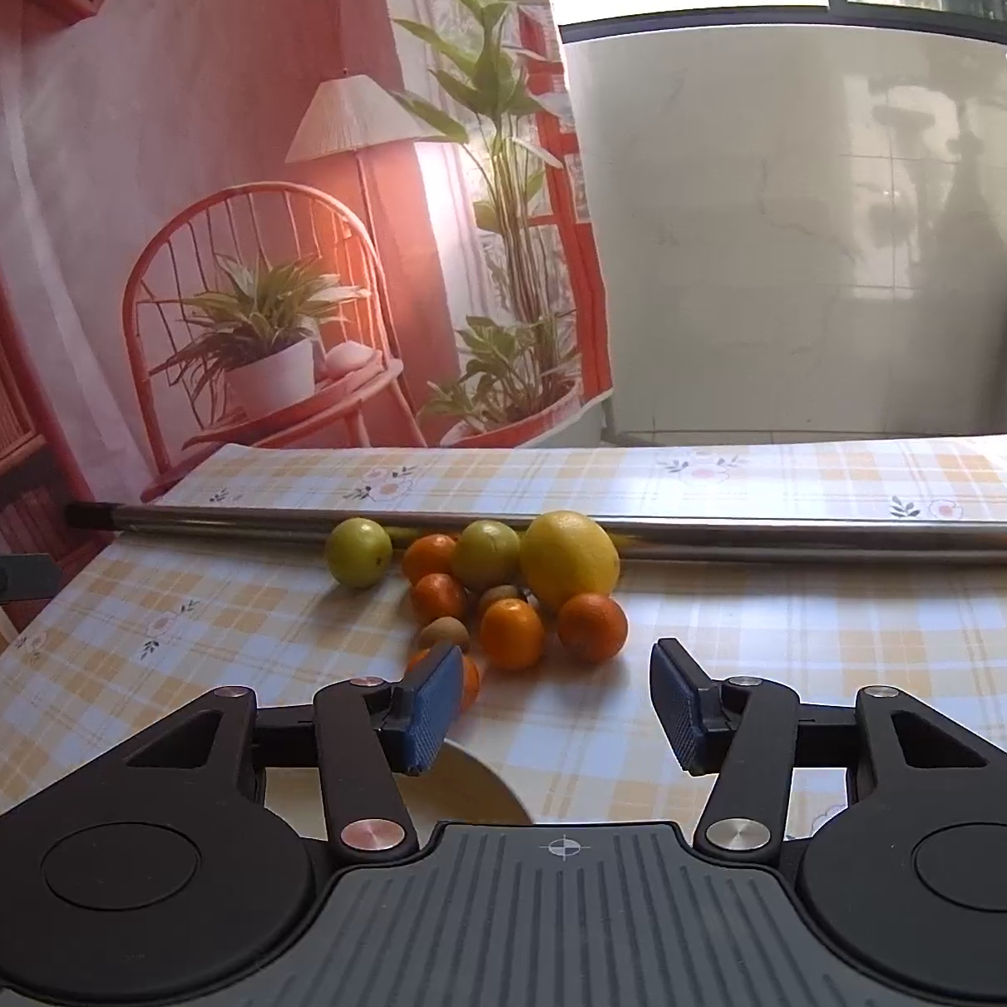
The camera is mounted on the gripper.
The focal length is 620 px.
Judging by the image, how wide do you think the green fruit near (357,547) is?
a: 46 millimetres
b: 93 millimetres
a: 46 millimetres
